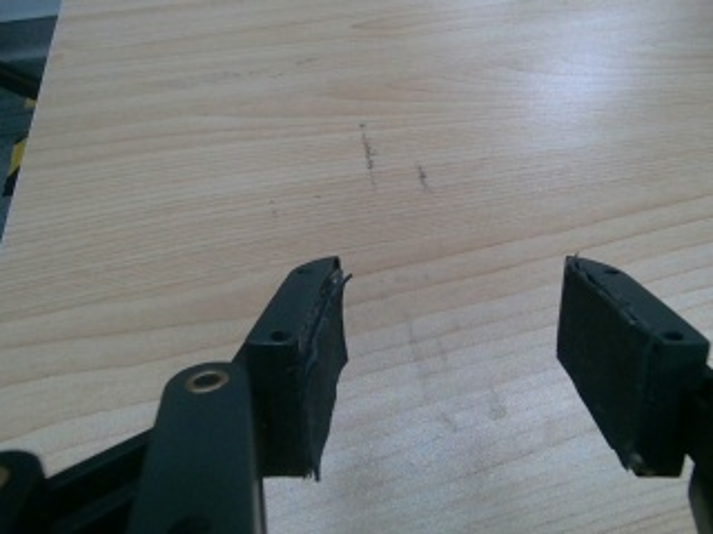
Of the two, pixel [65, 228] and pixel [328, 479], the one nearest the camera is pixel [328, 479].
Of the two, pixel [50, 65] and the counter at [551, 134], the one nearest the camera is the counter at [551, 134].
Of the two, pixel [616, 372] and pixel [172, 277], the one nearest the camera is pixel [616, 372].
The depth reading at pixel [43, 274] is 19 cm.
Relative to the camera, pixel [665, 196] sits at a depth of 19 cm.
